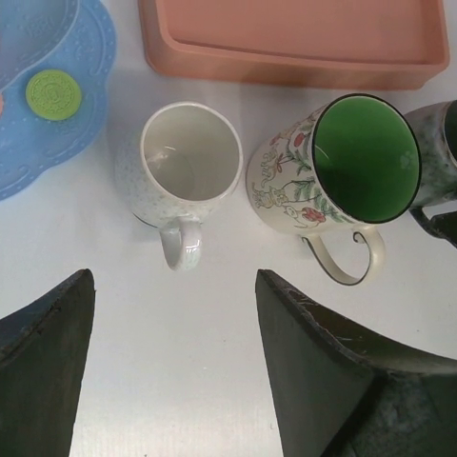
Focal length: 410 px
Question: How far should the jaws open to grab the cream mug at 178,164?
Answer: 88 millimeters

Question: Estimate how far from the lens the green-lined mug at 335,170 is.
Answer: 399 millimeters

